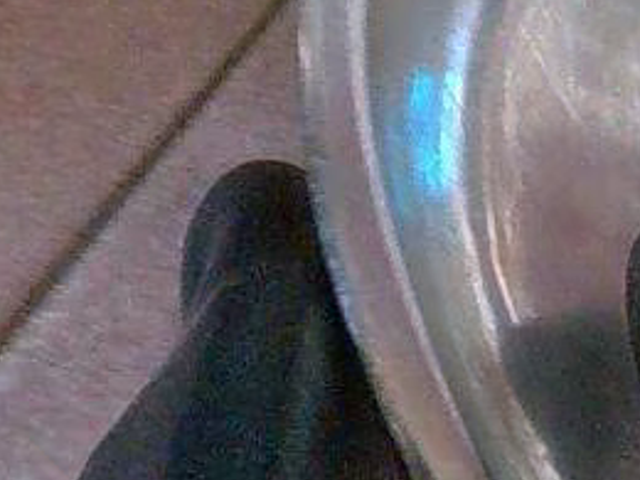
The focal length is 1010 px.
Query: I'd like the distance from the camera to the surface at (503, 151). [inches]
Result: About 4.6 inches from the camera.
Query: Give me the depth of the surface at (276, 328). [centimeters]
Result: It's roughly 7.4 centimeters from the lens.
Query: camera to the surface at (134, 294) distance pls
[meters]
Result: Roughly 0.109 meters from the viewpoint.
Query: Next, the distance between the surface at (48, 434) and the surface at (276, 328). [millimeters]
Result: ~37 millimeters
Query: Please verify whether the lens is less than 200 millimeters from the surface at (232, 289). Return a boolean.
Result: true
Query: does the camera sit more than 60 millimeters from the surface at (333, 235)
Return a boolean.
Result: true
